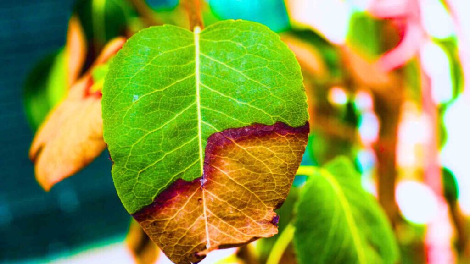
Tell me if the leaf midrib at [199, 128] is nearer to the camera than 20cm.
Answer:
Yes
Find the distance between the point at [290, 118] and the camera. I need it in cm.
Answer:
12.2
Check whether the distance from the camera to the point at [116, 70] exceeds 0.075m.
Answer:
Yes
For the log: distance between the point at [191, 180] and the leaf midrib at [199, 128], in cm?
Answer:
1.3
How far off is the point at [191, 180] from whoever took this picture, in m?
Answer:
0.118
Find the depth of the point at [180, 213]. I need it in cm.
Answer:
11.7
